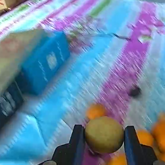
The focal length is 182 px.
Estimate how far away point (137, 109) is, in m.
0.357
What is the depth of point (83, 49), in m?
0.527
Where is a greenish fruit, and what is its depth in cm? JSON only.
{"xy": [104, 135], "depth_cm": 10.5}
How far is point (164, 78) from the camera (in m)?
0.416
